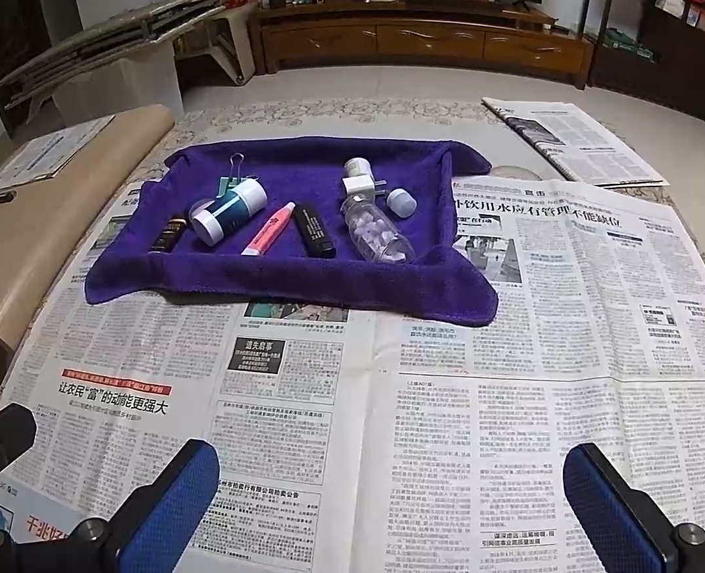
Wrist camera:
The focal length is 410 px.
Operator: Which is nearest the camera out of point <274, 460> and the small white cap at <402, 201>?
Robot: Point <274, 460>.
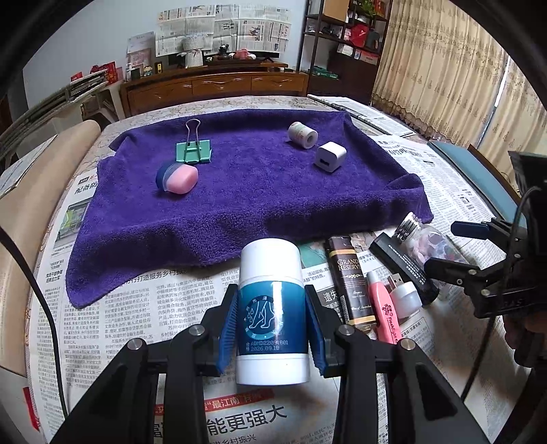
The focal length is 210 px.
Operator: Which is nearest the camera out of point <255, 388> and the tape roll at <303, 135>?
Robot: Point <255, 388>.
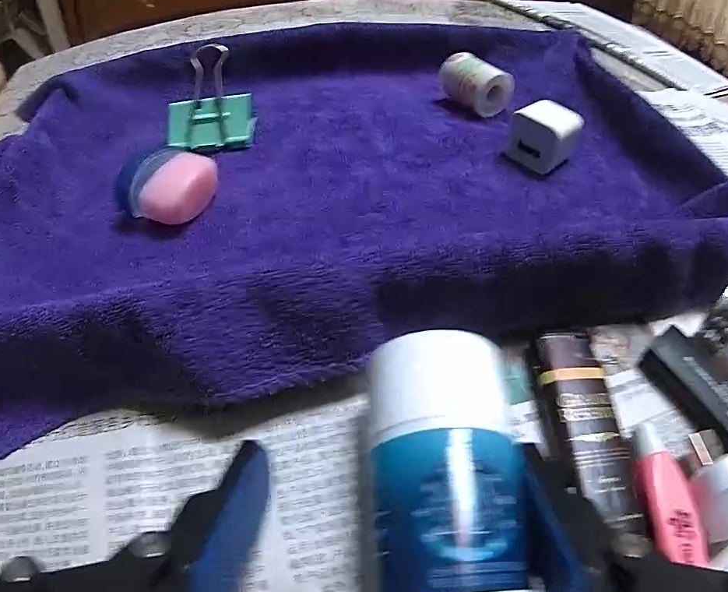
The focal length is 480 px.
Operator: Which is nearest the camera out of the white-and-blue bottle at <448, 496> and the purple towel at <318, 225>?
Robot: The white-and-blue bottle.
